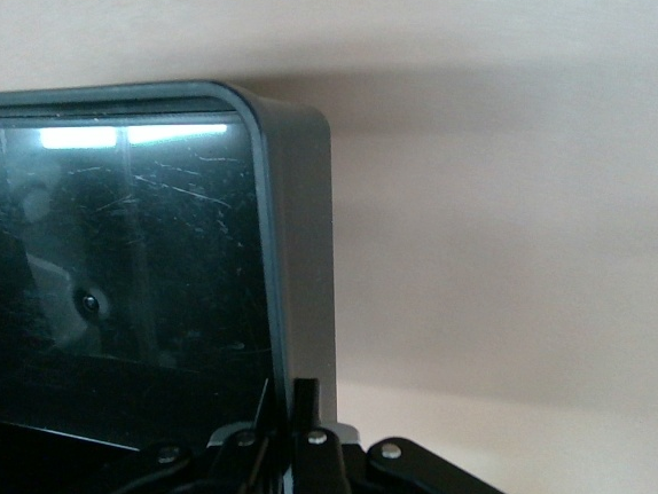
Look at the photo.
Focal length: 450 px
Give me the depth of the surface at (123,0). Reply in plain English. Answer: The surface at (123,0) lies at roughly 11.7 inches from the camera.
For this image, determine the depth of the surface at (6,153). Reply in plain English. Answer: The distance between the lens and the surface at (6,153) is 8.6 inches.
Along the viewing direction, how far away is the surface at (292,454)? Reply in plain English. Answer: The estimated depth of the surface at (292,454) from the camera is 4.6 inches.
How far back from the lens is the surface at (418,70)? Reply in plain English. Answer: The depth at the surface at (418,70) is 10.9 inches.
How much distance separates the camera from the surface at (143,53)? Reply in plain English. Answer: The surface at (143,53) lies at roughly 12.3 inches from the camera.
Find the distance between the surface at (102,131) and the camera. Reply in plain English. Answer: From the viewpoint of this photo, the surface at (102,131) is 8.2 inches away.
